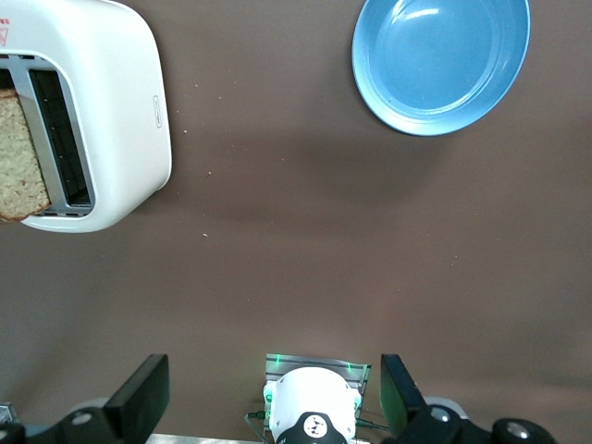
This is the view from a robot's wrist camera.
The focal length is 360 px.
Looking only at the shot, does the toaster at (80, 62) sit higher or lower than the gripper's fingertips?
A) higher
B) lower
A
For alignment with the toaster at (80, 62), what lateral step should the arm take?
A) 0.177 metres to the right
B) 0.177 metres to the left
B
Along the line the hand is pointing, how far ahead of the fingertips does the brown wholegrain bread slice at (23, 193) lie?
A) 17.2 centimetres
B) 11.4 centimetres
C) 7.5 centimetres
A
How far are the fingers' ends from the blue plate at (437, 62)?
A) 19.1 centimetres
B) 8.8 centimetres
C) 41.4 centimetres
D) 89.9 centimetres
C
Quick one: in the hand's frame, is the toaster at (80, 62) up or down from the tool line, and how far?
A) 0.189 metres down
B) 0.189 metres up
B
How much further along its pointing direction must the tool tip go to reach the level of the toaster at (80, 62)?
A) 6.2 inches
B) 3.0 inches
A
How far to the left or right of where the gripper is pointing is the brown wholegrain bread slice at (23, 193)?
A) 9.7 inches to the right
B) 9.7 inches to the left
B
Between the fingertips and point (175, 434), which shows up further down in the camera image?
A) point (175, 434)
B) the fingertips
A
